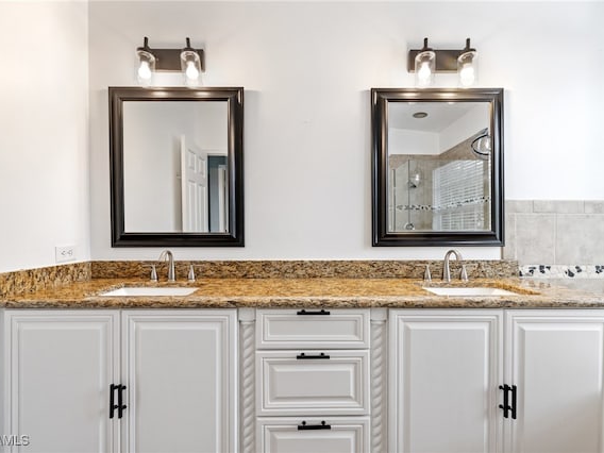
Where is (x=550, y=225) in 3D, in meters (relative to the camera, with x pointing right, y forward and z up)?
(1.41, 2.04, 0.00)

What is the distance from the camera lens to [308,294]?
1548mm

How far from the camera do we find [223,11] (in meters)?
2.02

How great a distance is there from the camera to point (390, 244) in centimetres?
201

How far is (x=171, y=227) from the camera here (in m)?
1.98

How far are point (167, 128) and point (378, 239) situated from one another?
134cm

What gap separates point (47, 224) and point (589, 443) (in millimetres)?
2539

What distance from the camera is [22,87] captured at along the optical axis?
1.53m

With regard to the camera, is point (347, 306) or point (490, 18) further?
point (490, 18)

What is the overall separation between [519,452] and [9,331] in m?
2.11

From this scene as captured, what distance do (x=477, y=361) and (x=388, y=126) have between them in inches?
49.6

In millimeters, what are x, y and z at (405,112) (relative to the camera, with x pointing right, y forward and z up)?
(582, 2011, 643)

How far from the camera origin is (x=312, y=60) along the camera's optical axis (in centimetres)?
203

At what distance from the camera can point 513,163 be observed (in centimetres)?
205

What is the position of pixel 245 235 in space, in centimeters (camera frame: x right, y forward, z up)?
(-32, 201, -5)

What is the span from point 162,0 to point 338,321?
2.00 metres

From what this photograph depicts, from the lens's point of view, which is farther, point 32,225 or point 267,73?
point 267,73

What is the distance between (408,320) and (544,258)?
3.67ft

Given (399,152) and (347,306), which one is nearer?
(347,306)

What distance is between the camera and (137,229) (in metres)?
1.99

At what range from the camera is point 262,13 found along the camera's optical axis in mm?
2029
